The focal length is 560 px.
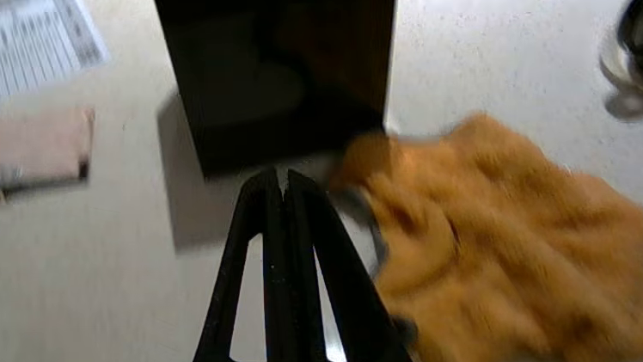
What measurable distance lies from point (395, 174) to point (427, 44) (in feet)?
0.541

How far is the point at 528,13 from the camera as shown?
499 mm

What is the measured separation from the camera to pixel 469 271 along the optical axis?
30.7 centimetres

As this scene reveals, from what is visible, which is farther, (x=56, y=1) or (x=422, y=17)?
(x=56, y=1)

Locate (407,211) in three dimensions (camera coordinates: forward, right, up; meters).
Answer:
(0.338, 0.049, -0.018)

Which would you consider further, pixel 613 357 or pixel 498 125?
pixel 498 125

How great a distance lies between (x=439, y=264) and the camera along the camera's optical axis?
0.312 metres

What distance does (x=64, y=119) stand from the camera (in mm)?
428

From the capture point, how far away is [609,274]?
0.962 ft

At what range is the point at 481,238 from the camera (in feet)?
1.025

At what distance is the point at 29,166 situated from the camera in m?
0.386

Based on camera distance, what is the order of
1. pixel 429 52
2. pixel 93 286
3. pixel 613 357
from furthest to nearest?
pixel 429 52, pixel 93 286, pixel 613 357

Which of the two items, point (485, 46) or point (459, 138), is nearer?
point (459, 138)

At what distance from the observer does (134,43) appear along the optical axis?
50.8 cm

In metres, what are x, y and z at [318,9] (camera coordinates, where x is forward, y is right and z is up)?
(0.299, -0.003, 0.088)

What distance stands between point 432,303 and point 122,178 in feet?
0.741

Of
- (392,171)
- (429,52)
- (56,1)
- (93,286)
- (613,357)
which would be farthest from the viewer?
(56,1)

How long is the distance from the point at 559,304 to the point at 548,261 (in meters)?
0.022

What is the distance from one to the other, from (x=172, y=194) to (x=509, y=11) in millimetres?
323

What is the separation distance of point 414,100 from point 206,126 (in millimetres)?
174

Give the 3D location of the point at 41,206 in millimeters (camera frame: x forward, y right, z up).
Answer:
(361, -193, -17)

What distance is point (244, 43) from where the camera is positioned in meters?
0.296

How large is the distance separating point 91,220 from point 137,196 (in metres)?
0.035
